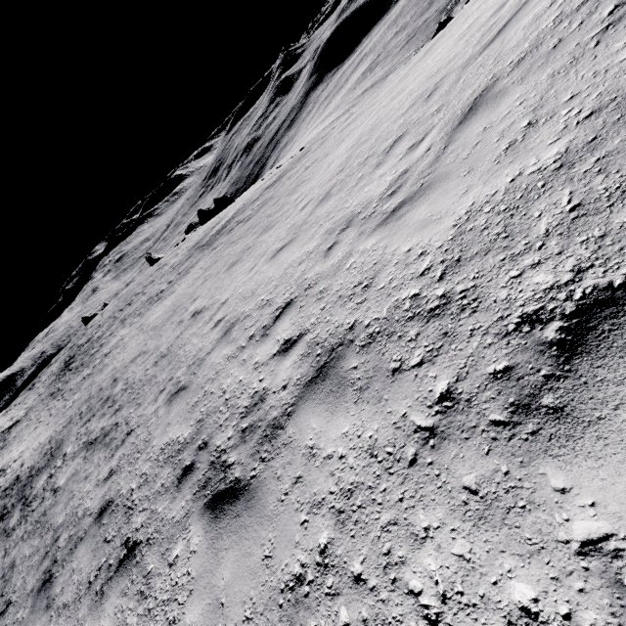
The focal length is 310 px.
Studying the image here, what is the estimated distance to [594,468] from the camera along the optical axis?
1333 millimetres

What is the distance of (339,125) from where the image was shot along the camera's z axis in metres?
16.5

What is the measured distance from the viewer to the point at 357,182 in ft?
21.9

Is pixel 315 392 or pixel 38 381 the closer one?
pixel 315 392

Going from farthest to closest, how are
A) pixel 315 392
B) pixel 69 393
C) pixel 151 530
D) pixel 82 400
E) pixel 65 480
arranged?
1. pixel 69 393
2. pixel 82 400
3. pixel 65 480
4. pixel 151 530
5. pixel 315 392

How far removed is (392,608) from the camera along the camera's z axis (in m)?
1.61

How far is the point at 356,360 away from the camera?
3.00 metres

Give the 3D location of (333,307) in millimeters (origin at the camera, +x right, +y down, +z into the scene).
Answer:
(259, -69, 4043)

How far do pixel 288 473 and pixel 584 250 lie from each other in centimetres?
277

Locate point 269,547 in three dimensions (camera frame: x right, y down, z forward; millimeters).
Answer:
(-348, 1873, 2502)

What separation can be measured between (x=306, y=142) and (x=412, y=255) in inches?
2397

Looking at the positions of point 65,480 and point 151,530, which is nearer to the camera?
point 151,530

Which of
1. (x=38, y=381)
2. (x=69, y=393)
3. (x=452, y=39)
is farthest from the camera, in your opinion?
(x=38, y=381)

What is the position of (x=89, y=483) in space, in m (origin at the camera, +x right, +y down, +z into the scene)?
(-5.58, 4.26, 7.82)

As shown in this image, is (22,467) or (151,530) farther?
(22,467)

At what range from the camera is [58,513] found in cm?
831

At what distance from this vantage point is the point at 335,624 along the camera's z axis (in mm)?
1784

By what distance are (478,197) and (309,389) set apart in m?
2.53

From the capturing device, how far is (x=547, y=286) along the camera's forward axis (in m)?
1.94

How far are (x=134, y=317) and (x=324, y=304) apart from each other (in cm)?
2275

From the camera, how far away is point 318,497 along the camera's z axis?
2.41 metres

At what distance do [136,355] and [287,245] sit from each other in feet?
33.3

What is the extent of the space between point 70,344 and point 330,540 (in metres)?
56.5
